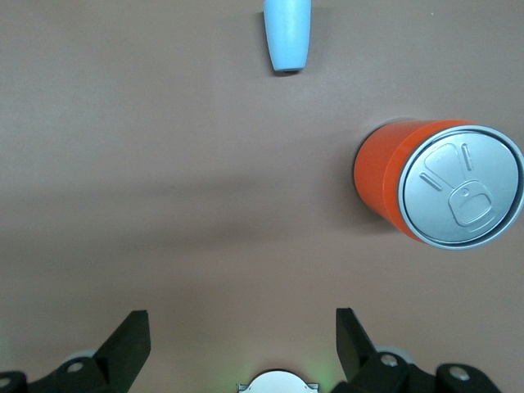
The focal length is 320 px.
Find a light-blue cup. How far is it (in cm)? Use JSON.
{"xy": [286, 16], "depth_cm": 49.3}
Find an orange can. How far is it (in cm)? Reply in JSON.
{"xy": [443, 179], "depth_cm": 40.9}
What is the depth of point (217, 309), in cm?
68.1
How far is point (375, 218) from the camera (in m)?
0.624
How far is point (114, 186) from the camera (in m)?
0.628
